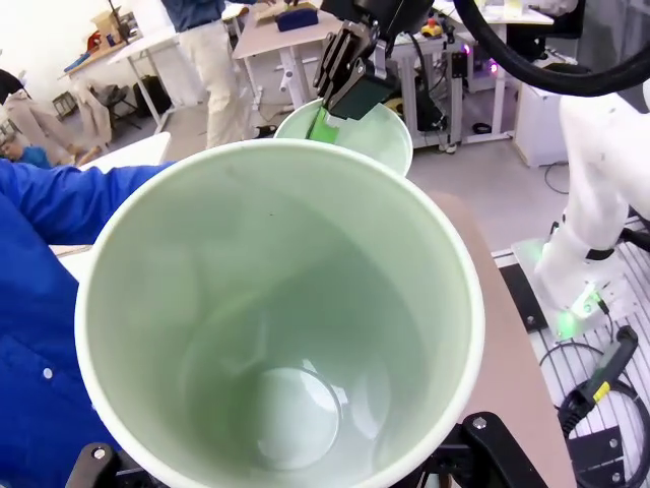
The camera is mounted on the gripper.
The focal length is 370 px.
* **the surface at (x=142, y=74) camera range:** 119.5in
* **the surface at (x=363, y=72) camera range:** 9.3in
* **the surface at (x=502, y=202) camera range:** 70.1in
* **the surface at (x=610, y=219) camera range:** 16.9in
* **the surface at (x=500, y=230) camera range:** 65.9in
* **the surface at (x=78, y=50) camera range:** 126.7in
